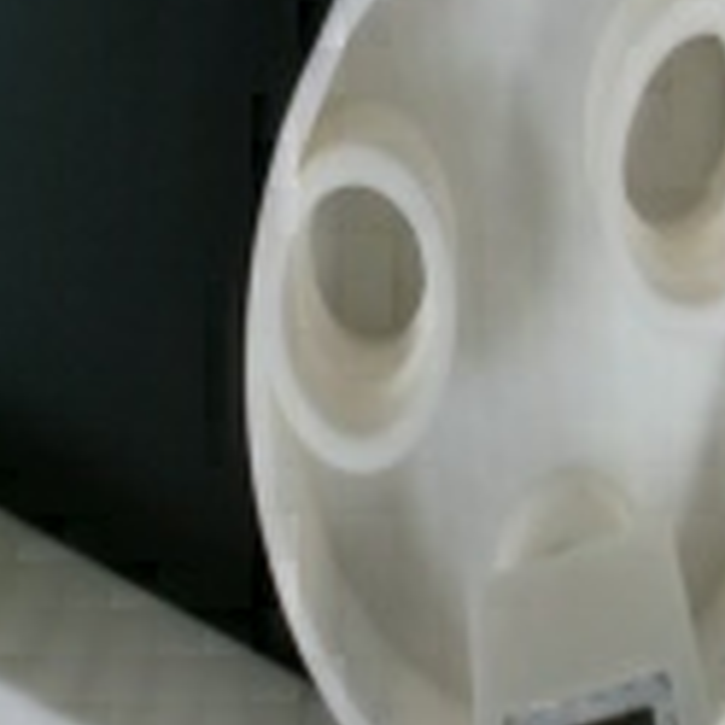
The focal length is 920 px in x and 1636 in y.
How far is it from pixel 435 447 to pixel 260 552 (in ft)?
0.133

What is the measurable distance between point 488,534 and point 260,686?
0.051 m

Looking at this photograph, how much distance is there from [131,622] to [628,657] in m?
0.102

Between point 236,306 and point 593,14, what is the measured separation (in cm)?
7.6

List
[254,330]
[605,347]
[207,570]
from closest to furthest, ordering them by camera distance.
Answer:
[254,330] < [605,347] < [207,570]

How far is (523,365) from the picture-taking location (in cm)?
17.9

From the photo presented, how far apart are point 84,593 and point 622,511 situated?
10.7 centimetres

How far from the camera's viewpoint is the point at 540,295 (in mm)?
176

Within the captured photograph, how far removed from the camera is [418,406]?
0.159 m

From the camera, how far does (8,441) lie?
19.6 centimetres

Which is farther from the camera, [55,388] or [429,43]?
[55,388]

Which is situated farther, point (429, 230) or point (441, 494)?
point (441, 494)

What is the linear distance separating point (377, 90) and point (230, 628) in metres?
0.075

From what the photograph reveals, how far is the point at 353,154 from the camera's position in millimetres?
151

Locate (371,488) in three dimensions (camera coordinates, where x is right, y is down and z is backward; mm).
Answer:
(2, 14, -184)

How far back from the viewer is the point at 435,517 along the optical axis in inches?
7.34

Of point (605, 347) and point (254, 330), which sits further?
point (605, 347)

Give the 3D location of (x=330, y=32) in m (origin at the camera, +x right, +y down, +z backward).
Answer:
(-0.005, -0.030, -0.149)

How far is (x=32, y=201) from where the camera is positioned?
0.608 feet

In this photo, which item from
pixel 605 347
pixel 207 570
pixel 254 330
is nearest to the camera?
pixel 254 330

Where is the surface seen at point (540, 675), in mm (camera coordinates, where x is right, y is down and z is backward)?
(28, 28, -145)

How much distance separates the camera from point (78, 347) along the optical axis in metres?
0.191

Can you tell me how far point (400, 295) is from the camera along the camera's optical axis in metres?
0.177
